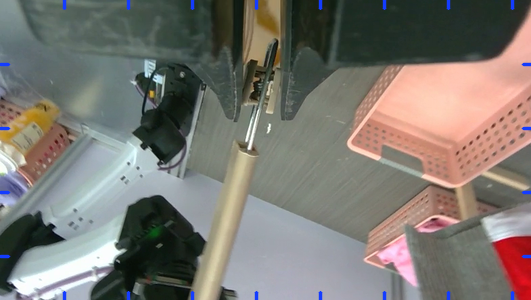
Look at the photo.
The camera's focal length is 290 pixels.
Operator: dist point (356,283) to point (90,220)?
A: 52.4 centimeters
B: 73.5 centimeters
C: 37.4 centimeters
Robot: B
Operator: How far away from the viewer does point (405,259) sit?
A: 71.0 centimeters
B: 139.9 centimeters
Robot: A
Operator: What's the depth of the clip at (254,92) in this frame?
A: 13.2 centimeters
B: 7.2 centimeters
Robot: A
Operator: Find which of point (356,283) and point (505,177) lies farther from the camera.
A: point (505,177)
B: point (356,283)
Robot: B
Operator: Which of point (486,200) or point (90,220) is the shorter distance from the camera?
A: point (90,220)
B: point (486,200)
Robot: A
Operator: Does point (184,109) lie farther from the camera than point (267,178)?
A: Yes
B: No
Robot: B
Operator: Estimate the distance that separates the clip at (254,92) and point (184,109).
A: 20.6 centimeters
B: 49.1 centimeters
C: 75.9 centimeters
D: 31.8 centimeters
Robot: B
